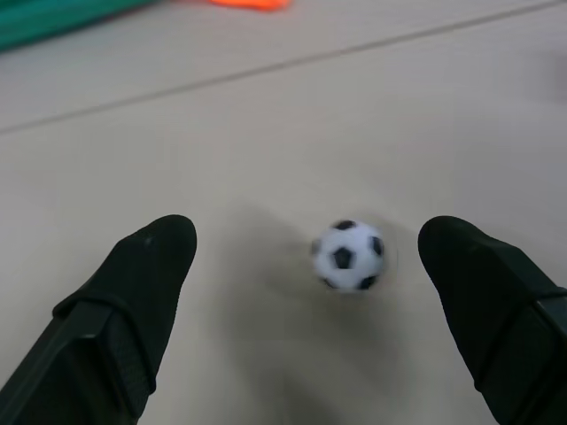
| the soccer ball at (347, 254) width across | 2.2 cm. |
| distance from camera to the soccer ball at (347, 254) | 10.8 cm. |
